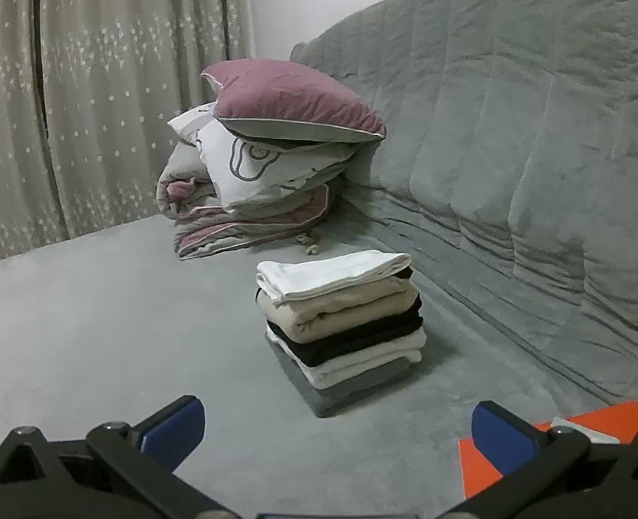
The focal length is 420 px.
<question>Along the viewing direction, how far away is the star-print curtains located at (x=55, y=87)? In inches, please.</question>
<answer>75.8 in</answer>
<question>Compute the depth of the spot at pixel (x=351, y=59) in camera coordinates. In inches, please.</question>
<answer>43.0 in</answer>
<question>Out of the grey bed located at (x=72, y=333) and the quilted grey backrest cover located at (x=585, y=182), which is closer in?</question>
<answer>the quilted grey backrest cover</answer>
